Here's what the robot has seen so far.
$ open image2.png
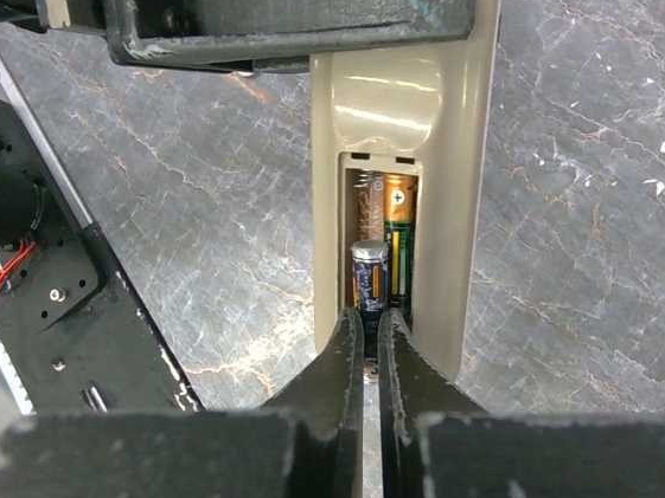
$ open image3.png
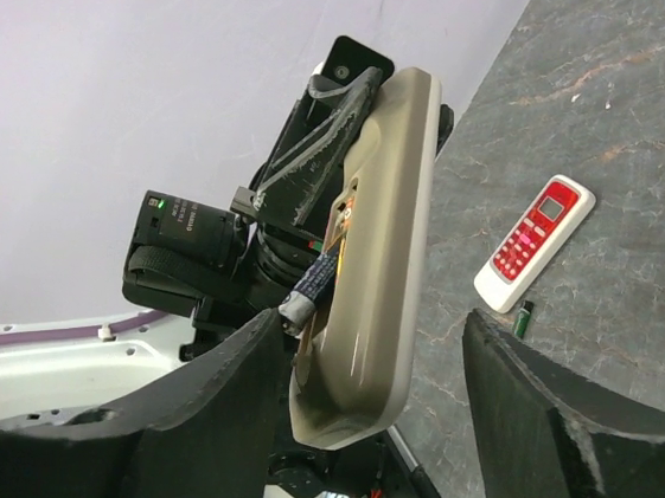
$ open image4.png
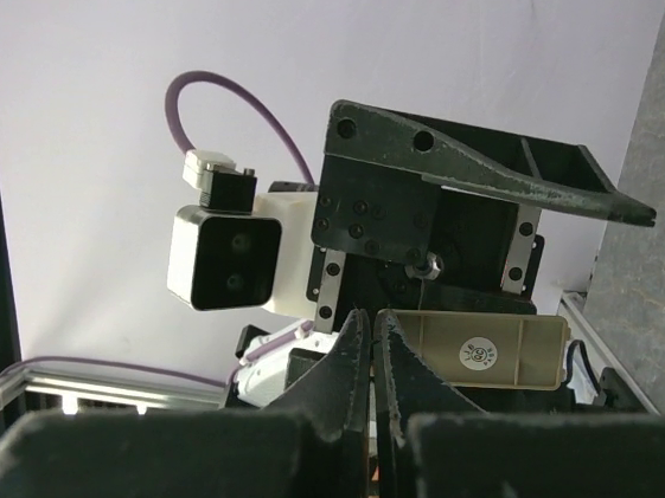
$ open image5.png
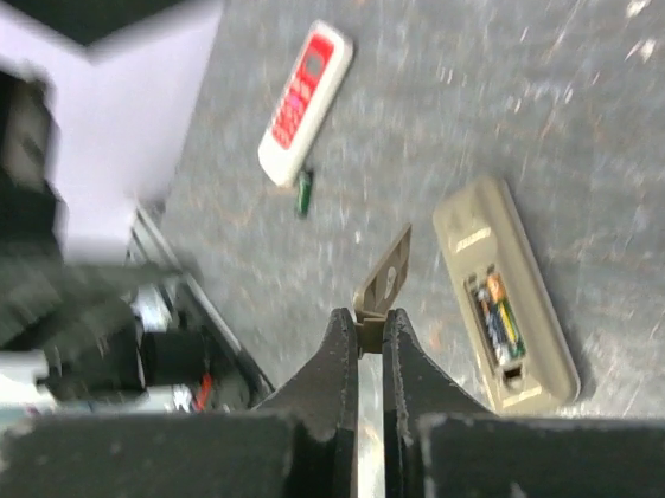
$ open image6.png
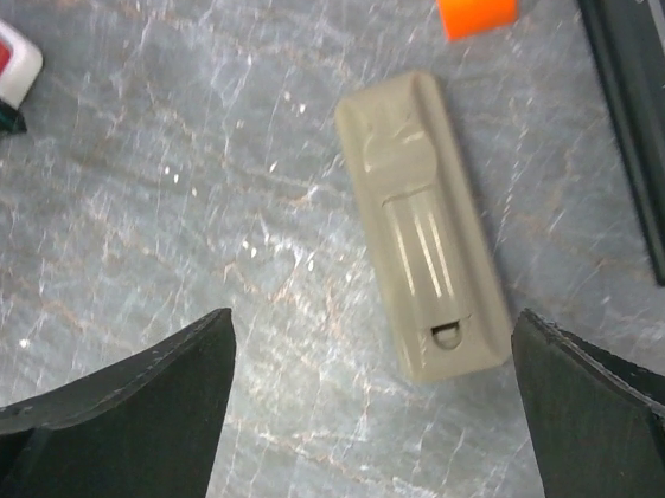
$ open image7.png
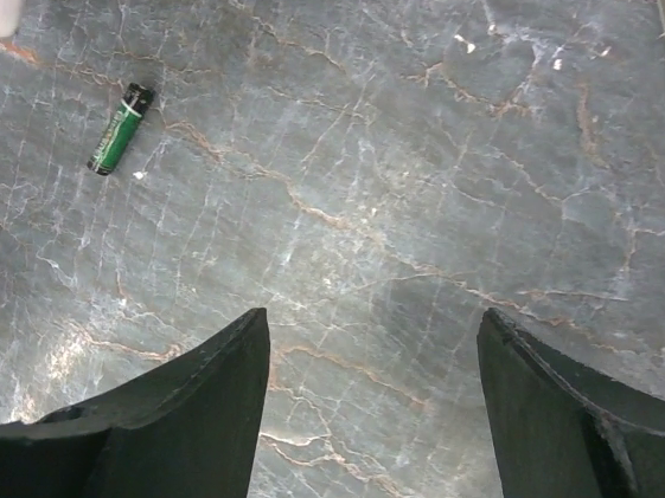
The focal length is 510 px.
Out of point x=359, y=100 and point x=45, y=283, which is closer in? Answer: Point x=359, y=100, by the look of it.
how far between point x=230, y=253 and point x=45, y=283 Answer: About 10.3 cm.
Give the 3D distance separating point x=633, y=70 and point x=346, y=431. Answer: Roughly 16.9 cm.
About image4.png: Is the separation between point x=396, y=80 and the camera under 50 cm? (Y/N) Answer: N
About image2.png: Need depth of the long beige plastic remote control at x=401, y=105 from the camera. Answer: Roughly 12.8 cm.
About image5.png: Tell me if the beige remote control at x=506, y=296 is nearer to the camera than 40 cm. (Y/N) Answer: Y
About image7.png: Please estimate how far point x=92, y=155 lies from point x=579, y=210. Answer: About 21.2 cm apart.
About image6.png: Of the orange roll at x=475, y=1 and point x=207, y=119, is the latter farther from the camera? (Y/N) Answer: Y
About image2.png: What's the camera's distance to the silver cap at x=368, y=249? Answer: Around 13.6 cm.
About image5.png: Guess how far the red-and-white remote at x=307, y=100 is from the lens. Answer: Maybe 43.3 cm.
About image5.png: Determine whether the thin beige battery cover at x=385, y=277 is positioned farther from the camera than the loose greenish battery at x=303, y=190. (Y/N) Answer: N
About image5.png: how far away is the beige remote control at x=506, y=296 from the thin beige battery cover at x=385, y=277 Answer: About 12.8 cm apart.
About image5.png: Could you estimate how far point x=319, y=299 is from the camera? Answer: 41.7 cm.
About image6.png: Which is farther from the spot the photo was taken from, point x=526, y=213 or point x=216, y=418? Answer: It would be point x=526, y=213.
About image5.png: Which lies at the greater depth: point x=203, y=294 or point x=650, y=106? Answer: Point x=203, y=294 is further away.
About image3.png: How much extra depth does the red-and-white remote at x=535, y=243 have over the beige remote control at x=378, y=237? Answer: 29.6 cm.
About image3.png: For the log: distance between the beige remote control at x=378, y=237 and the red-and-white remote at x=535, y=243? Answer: About 33.9 cm apart.
